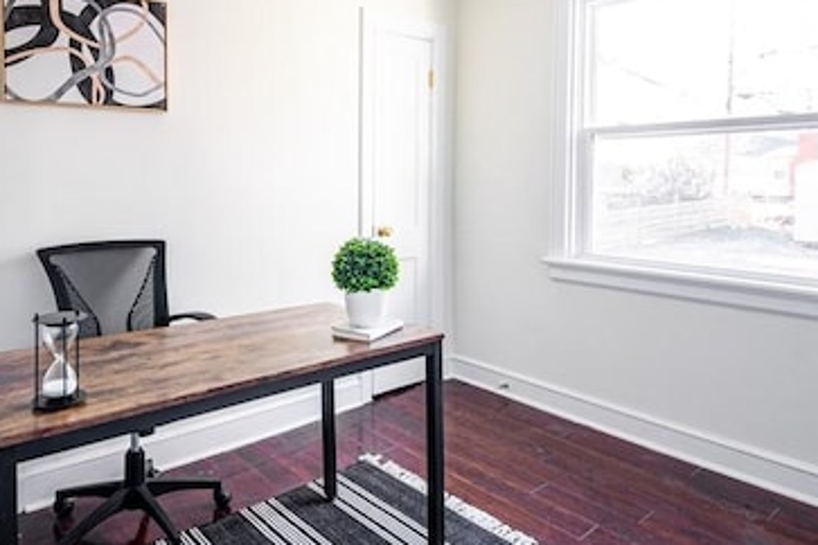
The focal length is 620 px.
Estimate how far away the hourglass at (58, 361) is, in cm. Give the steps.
Edge pixels: (57, 311), (57, 409)
Real size ≈ 22.4 cm
Size in the image = 409 − 311 = 98 px
Depth = focal length × real size / size in the image = 620 × 22.4 / 98 = 141.7 cm
